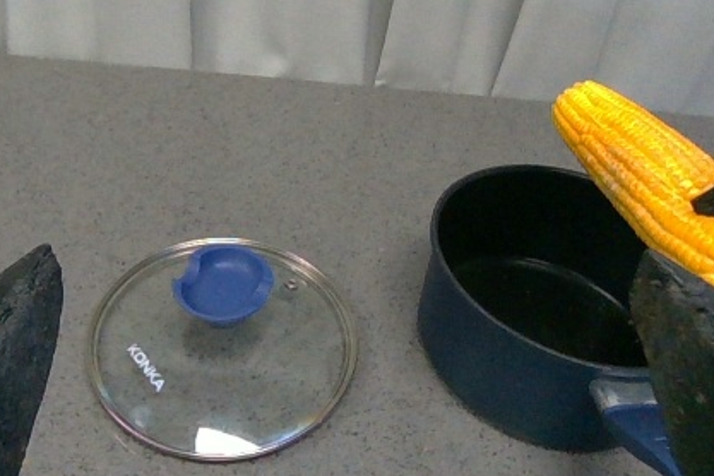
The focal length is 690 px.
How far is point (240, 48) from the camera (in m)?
0.73
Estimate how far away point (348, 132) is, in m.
0.66
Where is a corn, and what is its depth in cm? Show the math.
Pixel: (646, 165)
Edges: (633, 227), (702, 151)
Apparent span = √((702 - 633)² + (227 - 151)²) = 103 px
Real span ≈ 4.6 cm
Distance = focal length × real span / apparent span = 690 × 4.6 / 103 = 30.8 cm
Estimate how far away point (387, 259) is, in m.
0.51
